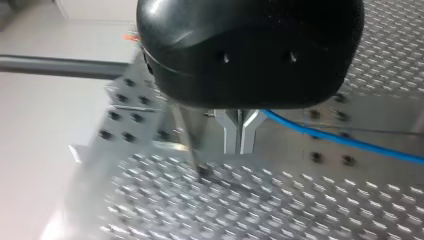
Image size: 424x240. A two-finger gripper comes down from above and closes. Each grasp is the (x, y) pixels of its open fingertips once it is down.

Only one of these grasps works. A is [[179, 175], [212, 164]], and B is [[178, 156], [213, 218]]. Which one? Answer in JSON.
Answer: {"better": "A", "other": "slips"}

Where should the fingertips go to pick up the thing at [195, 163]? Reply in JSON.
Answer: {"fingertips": [[178, 160], [202, 152]]}

